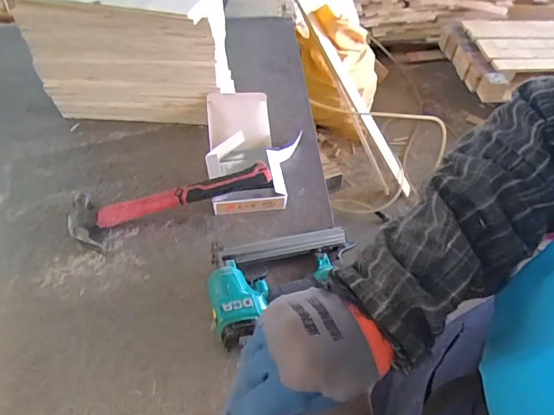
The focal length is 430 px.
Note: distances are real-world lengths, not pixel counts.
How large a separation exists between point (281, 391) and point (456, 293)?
0.470 feet

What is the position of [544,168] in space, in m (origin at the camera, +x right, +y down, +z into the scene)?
(0.209, -0.030, 0.334)

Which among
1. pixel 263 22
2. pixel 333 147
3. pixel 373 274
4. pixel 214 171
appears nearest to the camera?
pixel 373 274

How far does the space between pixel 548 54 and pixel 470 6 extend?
0.55 metres

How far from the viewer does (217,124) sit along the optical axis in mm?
837

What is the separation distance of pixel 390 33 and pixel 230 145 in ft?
6.62

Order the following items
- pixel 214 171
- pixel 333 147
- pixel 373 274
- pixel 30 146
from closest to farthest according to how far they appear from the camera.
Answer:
pixel 373 274
pixel 214 171
pixel 30 146
pixel 333 147

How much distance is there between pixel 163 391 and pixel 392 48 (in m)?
2.37

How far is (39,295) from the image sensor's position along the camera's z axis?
24.47 inches

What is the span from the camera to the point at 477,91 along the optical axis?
82.27 inches

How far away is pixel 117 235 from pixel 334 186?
129.3 centimetres

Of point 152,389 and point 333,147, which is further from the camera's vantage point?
point 333,147

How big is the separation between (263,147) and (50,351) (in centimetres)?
48.5

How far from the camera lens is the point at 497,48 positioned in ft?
7.27

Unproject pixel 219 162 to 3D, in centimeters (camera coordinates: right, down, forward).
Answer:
(-10.6, -8.3, 78.7)

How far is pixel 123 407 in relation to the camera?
1.733ft

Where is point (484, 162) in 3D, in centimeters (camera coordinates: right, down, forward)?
(16.6, -3.6, 34.4)

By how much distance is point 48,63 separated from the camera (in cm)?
82.5

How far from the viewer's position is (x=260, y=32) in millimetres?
1229

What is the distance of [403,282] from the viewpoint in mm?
304

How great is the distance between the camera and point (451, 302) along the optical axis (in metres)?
0.31

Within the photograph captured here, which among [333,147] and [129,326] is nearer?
[129,326]
